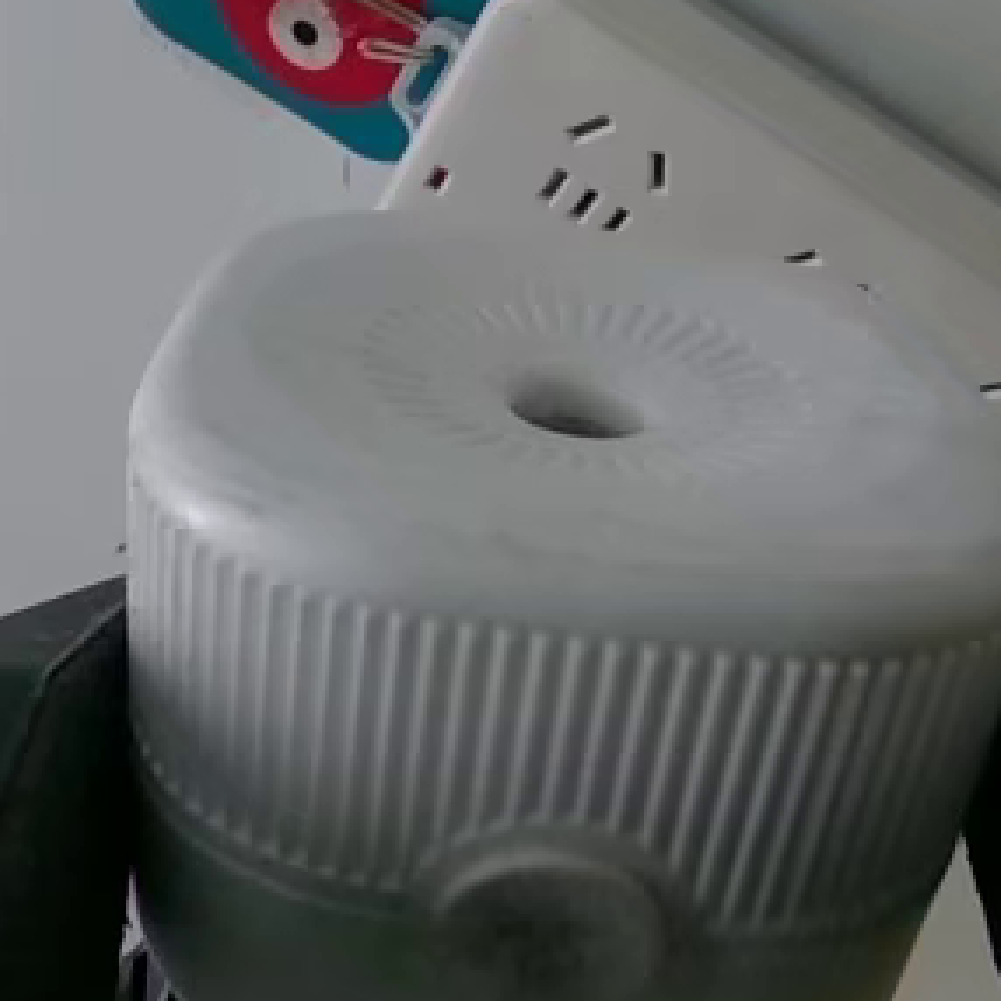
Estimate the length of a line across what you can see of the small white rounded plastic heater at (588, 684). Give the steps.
Physical size ≈ 4.9 cm
Edges: (131, 614), (986, 745)
Size in the image = √((986 - 131)² + (745 - 614)²) = 865 px
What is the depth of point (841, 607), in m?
0.069
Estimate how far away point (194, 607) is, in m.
0.073
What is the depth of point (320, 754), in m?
0.071
